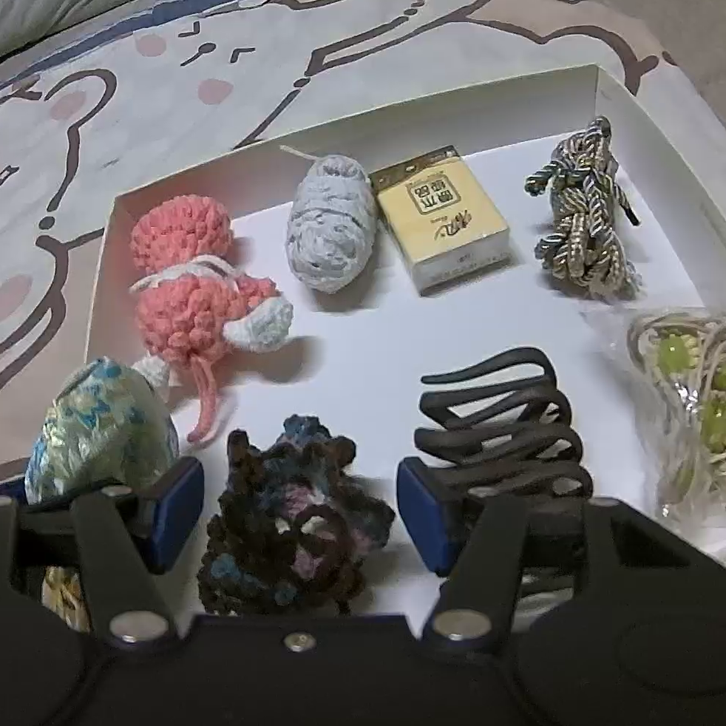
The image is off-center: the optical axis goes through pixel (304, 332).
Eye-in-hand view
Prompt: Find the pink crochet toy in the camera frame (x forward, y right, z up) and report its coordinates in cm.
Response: (26.3, -5.0, 1.0)

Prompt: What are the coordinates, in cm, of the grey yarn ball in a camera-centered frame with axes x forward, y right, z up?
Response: (27.3, 1.4, 5.8)

